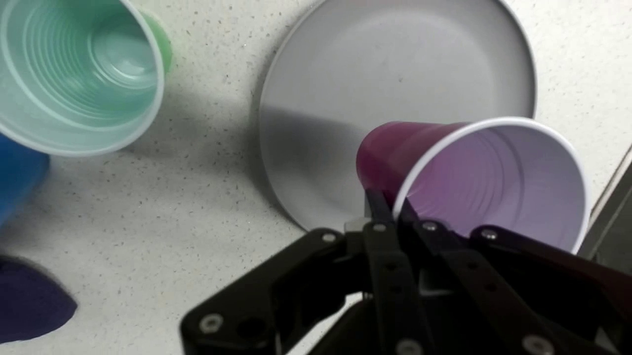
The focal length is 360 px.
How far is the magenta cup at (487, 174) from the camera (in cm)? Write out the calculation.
Real span ≈ 13.2 cm
Edge pixels: (357, 154), (587, 191)
Span in the image = √((587 − 357)² + (191 − 154)²) = 233 px
Distance from the camera = focal length × real span ÷ span in the image = 360 × 13.2 ÷ 233 = 20.4 cm
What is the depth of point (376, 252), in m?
0.107
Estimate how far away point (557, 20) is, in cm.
32.8
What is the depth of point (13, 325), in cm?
32.6
